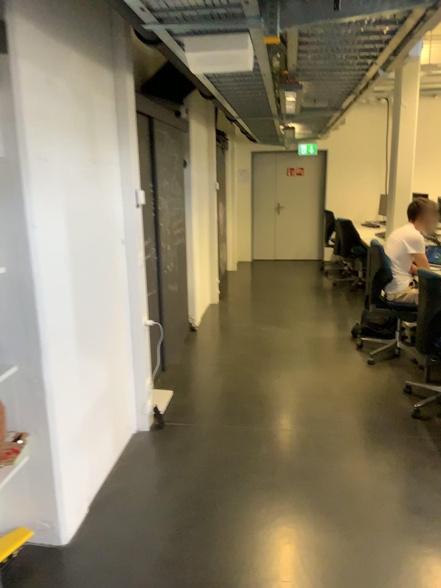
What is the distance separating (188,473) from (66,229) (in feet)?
4.83

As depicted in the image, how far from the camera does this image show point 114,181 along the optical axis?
8.97ft

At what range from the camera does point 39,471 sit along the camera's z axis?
7.00 ft

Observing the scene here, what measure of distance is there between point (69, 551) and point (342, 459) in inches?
59.2

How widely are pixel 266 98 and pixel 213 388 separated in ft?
6.96

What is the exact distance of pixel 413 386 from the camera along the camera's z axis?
351 cm

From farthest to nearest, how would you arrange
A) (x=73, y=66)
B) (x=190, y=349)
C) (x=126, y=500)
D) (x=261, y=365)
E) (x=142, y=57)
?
(x=190, y=349), (x=261, y=365), (x=142, y=57), (x=126, y=500), (x=73, y=66)

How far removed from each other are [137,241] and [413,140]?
2.99 metres

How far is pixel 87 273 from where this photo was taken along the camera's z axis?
2373 millimetres

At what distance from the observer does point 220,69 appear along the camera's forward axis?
87.4 inches

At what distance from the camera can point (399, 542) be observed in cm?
215

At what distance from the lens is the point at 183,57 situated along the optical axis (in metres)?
1.99

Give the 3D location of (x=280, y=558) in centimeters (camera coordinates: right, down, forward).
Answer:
(26, 114, 207)

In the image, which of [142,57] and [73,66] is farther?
[142,57]

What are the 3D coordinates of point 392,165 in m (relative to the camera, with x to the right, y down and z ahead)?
(1.67, -1.18, 4.73)

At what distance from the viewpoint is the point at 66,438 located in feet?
7.06

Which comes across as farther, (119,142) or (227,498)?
(119,142)

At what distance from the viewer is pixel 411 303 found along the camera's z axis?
406 centimetres

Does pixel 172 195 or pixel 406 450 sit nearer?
pixel 406 450

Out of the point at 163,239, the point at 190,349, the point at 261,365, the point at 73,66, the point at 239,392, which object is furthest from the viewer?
the point at 190,349

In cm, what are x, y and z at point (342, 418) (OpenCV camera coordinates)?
(81, 86, 324)

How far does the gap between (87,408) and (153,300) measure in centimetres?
156

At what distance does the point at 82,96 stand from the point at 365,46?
4.32 ft
